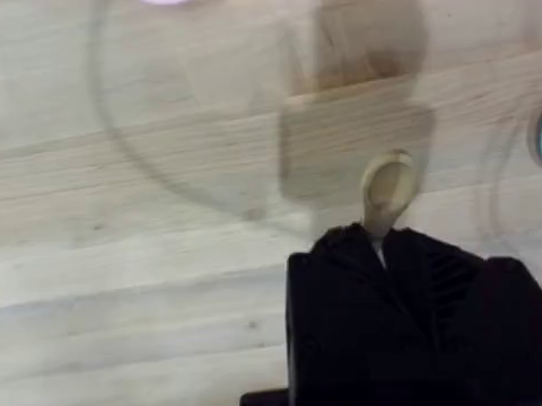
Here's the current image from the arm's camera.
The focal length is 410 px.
How far apart are the spot at (388, 179) and the pale wooden spoon located at (386, 193) in real space, point to point in millimetres?
7 millimetres

Taking depth into account, what's the distance between the spot at (470, 142) and the spot at (307, 235) in millimetres?
140 millimetres

Check whether the pale wooden spoon located at (386, 193) lies at a greater depth than the spot at (470, 142). Yes or no?
no

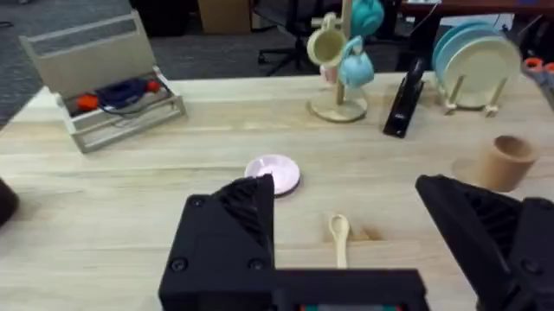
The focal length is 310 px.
How far apart are the spot at (210, 15) and the spoon located at (338, 238) in real space, point to point in millimetres?
3018 millimetres

Taking depth into account, what's the distance between the spot at (257, 73) and the spot at (97, 137) in millimetres?
2018 millimetres

Check whether the spot at (190, 72) lies at a greater depth than the spoon located at (338, 238). Yes or no?
yes

